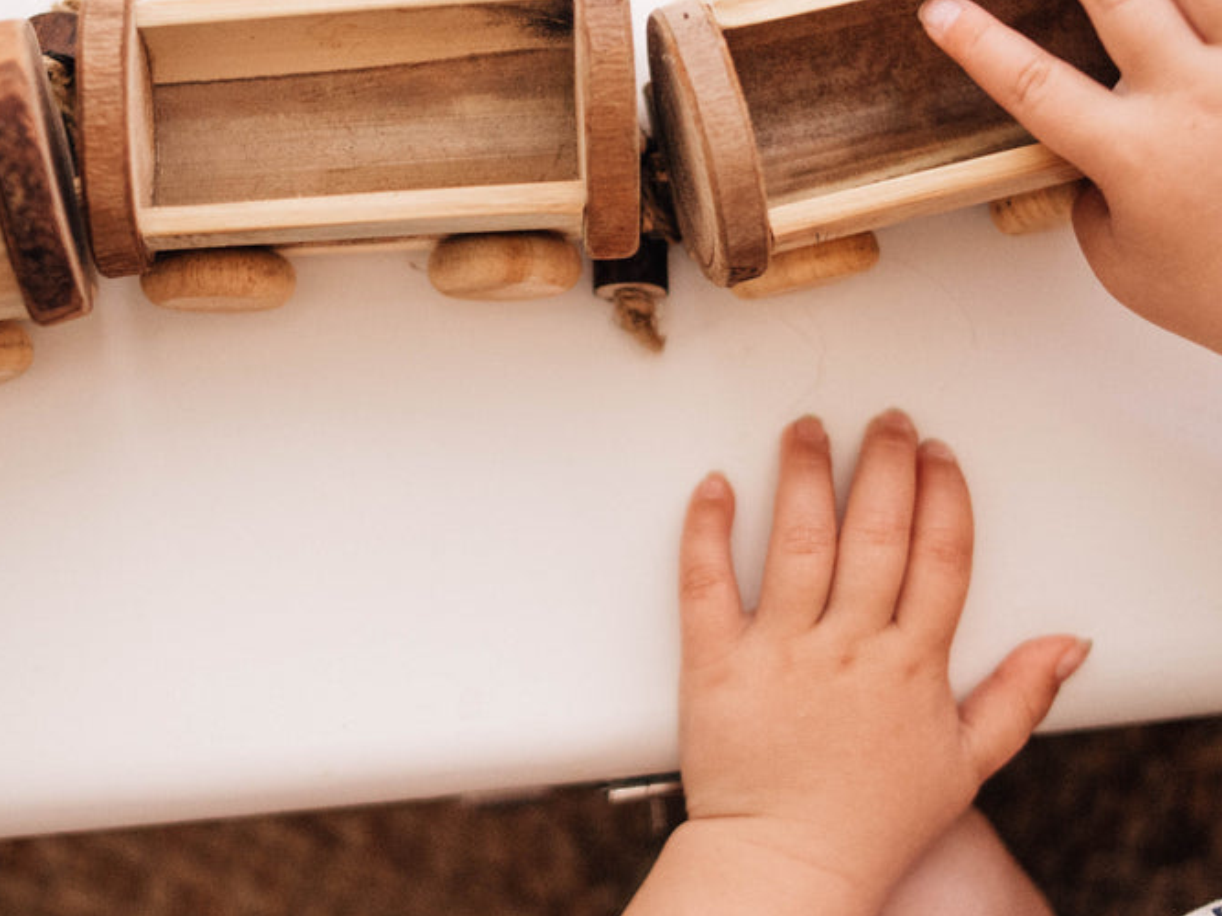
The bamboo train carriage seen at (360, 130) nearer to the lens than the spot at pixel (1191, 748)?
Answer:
yes
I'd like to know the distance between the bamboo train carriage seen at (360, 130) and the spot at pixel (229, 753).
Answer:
roughly 0.150 m
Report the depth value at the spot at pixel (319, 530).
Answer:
It's 0.409 m away.
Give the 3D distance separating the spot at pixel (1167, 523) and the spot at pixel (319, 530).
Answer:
0.203 m
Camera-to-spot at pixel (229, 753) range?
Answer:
Somewhere near 0.405 m.
